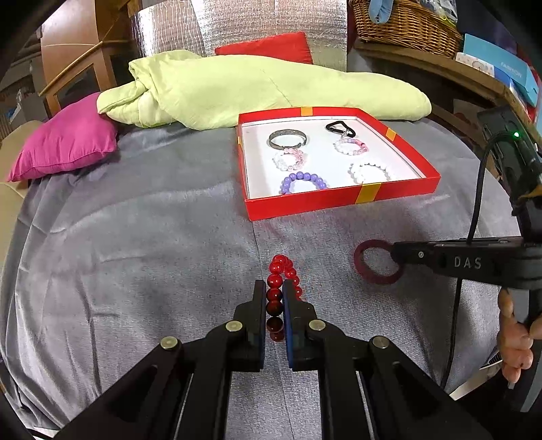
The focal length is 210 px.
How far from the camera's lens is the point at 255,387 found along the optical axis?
0.123 meters

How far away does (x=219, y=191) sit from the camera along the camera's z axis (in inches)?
10.35

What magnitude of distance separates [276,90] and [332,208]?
1.031ft

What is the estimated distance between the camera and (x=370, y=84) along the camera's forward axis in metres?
0.363

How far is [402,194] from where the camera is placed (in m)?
0.220

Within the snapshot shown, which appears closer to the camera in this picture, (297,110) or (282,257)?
(282,257)

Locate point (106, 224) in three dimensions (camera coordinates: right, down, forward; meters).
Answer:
(-0.248, -0.011, 0.242)

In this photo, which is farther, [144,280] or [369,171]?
[369,171]

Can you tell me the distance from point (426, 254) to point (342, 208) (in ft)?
0.378

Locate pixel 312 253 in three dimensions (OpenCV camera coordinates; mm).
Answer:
(39, 19, 188)

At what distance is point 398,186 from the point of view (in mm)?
208

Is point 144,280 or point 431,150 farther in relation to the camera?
point 431,150

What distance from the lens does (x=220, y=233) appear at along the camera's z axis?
0.215 metres

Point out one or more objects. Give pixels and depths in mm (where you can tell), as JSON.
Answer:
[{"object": "red bead bracelet", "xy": [274, 281]}, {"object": "metal bangle", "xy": [287, 138]}, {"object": "purple bead bracelet", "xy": [303, 181]}, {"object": "grey cover", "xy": [135, 244], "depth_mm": 213}, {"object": "black clip", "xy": [339, 128], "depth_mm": 351}, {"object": "red box", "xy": [339, 201], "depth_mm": 216}]

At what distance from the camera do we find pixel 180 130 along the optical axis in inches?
16.34

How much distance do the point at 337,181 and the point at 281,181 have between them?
0.234 ft

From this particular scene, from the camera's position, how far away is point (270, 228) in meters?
0.211

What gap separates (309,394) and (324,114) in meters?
0.461
